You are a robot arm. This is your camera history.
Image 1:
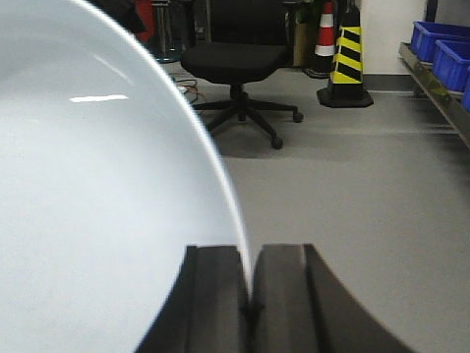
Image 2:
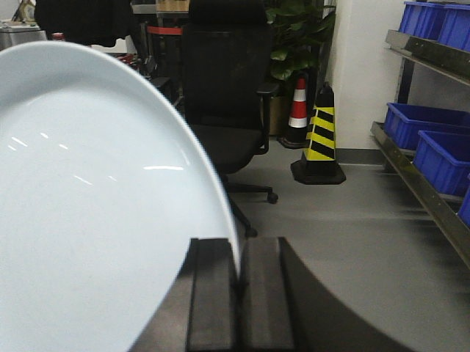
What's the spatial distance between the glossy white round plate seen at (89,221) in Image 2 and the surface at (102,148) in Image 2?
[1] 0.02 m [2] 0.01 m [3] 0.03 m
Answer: [3] 0.03 m
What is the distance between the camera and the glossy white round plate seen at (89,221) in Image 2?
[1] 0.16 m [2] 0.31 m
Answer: [1] 0.16 m
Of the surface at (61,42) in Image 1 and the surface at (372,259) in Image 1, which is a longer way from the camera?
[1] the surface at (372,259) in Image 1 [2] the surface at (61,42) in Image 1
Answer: [1] the surface at (372,259) in Image 1
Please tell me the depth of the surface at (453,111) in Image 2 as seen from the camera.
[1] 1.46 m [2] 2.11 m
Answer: [2] 2.11 m
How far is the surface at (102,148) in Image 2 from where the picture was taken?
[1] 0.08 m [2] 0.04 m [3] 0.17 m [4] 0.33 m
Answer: [3] 0.17 m
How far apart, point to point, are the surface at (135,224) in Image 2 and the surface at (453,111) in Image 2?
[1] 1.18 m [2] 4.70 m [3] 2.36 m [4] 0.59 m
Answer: [3] 2.36 m
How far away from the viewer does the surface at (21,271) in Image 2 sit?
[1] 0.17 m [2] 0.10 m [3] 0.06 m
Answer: [1] 0.17 m
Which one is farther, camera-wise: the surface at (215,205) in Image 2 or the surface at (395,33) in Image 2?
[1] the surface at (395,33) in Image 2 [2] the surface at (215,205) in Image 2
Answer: [1] the surface at (395,33) in Image 2
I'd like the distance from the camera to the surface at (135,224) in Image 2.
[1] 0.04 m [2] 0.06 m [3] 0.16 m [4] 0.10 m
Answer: [3] 0.16 m
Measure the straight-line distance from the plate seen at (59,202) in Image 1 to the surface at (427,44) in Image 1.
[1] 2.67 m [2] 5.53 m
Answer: [1] 2.67 m
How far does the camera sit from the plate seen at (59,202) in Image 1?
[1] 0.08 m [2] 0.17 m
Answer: [2] 0.17 m
